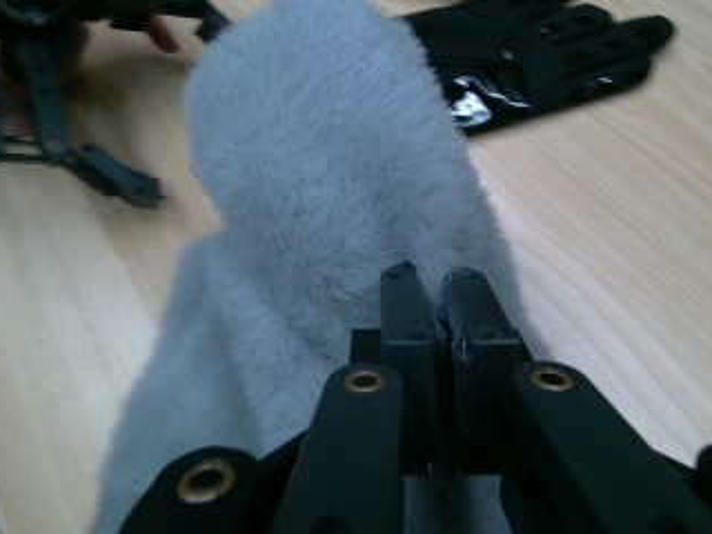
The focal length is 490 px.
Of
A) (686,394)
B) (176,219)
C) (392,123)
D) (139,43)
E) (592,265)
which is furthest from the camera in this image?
(139,43)

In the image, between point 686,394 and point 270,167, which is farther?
point 686,394

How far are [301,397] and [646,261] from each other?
7.11 inches

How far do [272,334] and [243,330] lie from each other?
0.46 inches

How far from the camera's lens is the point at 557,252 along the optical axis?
22.6 cm

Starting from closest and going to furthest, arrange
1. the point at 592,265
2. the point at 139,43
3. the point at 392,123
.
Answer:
1. the point at 392,123
2. the point at 592,265
3. the point at 139,43

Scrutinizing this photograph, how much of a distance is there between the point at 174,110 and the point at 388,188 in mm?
203

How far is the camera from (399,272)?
118mm

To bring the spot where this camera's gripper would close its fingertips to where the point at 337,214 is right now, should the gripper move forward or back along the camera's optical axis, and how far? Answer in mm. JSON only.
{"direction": "forward", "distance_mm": 21}

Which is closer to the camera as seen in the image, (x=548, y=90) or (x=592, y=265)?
(x=592, y=265)

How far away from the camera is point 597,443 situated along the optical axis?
0.190ft

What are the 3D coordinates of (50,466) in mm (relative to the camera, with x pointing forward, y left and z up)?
(200, 122, -80)

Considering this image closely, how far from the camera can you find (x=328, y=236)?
13.2 centimetres

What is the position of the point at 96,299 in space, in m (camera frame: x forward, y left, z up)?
(0.232, 0.120, -0.015)

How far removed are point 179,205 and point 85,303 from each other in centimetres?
6.3

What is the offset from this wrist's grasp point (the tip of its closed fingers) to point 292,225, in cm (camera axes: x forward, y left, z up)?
(2.6, 3.4, 1.8)

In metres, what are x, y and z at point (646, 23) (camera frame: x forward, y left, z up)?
(0.272, -0.171, 0.144)

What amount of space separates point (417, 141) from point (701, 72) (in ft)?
0.816

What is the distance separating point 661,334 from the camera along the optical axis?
0.204 m

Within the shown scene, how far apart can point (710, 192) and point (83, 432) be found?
0.313m

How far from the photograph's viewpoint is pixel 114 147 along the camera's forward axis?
274 millimetres

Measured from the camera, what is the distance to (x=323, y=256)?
13.3 cm

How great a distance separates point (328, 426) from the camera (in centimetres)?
6.5

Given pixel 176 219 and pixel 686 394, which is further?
pixel 176 219

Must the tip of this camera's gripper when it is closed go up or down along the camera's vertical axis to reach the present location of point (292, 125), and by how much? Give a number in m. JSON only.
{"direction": "up", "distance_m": 0.047}

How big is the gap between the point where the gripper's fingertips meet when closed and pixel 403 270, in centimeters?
1.1

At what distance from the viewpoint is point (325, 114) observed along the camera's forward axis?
13.9 centimetres
